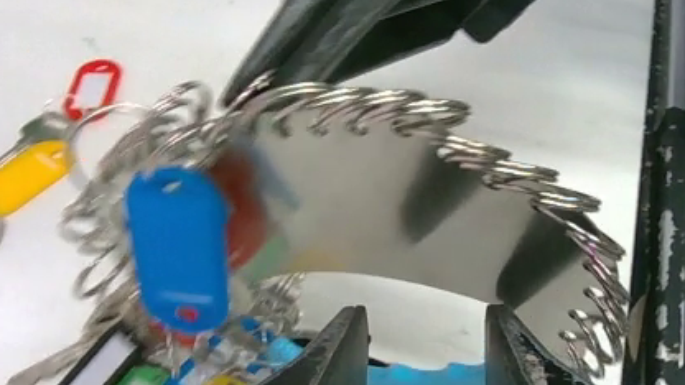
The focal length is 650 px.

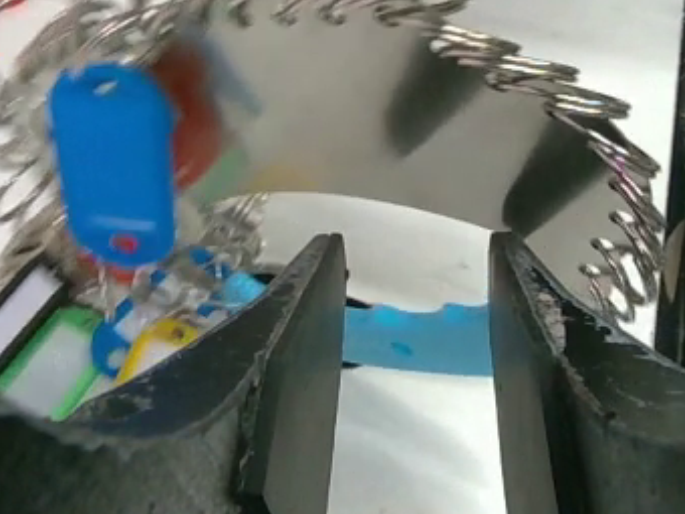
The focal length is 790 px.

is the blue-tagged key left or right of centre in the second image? Left.
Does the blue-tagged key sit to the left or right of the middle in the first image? Left.
